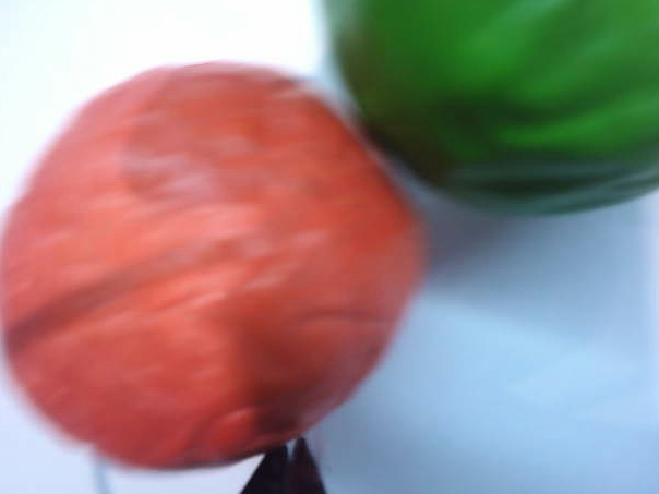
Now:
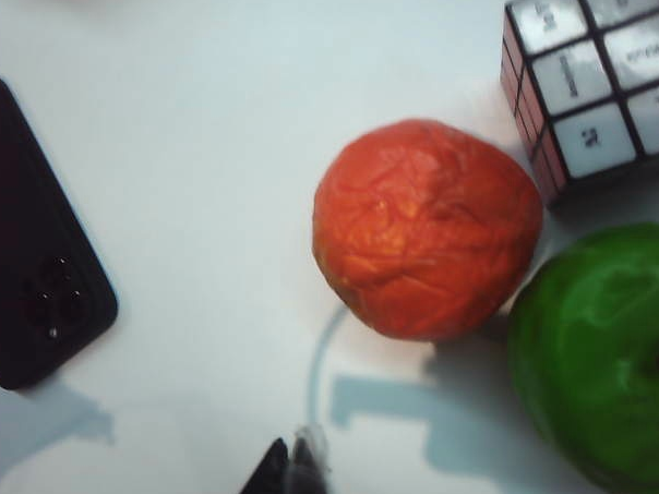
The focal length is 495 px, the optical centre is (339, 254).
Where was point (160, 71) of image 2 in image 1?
out of view
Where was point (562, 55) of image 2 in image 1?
out of view
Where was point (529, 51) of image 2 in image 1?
out of view
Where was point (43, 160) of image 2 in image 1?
out of view
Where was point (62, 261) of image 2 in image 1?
out of view
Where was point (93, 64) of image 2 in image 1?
out of view
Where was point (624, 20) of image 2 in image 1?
out of view
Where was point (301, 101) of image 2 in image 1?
out of view
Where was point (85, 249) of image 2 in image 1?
out of view
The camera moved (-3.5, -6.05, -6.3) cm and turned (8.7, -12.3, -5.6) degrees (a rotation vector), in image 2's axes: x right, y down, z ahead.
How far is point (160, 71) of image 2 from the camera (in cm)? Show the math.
Match in image 1: out of view, so can't triangulate
Depth ~ 24.3 cm
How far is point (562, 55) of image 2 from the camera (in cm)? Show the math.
Match in image 1: out of view, so can't triangulate
Depth ~ 13.6 cm
